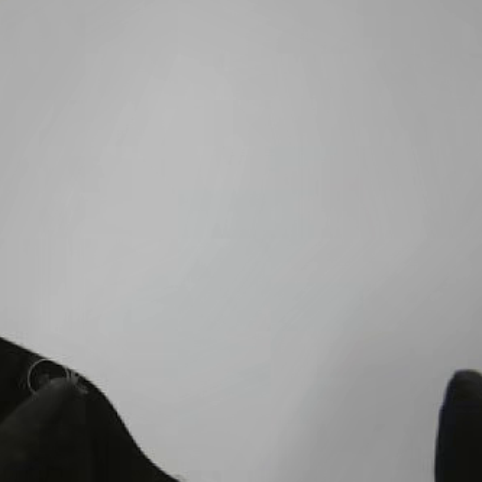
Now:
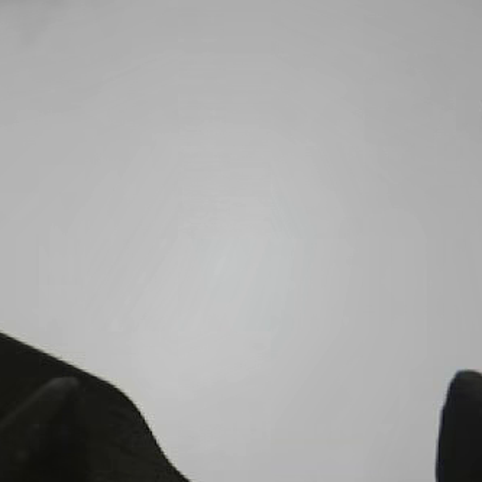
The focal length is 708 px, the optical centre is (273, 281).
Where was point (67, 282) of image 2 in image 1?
[23, 262]
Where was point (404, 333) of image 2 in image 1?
[387, 328]
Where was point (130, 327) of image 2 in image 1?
[97, 316]
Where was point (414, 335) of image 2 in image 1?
[397, 330]
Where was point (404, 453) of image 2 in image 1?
[378, 452]
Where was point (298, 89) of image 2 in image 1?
[282, 18]
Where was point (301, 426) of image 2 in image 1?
[277, 423]
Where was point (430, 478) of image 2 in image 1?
[401, 476]
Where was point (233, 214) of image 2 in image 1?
[206, 185]
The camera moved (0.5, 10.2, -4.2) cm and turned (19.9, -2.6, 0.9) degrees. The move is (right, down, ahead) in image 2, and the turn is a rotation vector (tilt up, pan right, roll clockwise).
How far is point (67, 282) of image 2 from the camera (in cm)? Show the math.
Match in image 1: (23, 262)
Lens distortion: small
With the camera's turn undone = (23, 262) rotated by (-19.9, 2.6, -0.9) degrees = (48, 518)
Disparity in y = 518 - 282 = 236 px
Pixels from centre = 518 - 281 = 237 px
Depth = (focal length * move down - pixels from centre * move ahead) / disparity = (708 * 10.2 - 237 * (-4.2)) / 236 = (7221.6 - (-995.4)) / 236 = 8217 / 236 = 34.8 cm
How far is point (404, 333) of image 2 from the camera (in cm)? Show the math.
Match in image 1: (387, 328)
Lens distortion: small
With the camera's turn undone = (387, 328) rotated by (-19.9, 2.6, -0.9) degrees = (435, 591)
Disparity in y = 591 - 333 = 258 px
Pixels from centre = 591 - 281 = 310 px
Depth = (focal length * move down - pixels from centre * move ahead) / disparity = (708 * 10.2 - 310 * (-4.2)) / 258 = (7221.6 - (-1302)) / 258 = 8523.6 / 258 = 33.0 cm
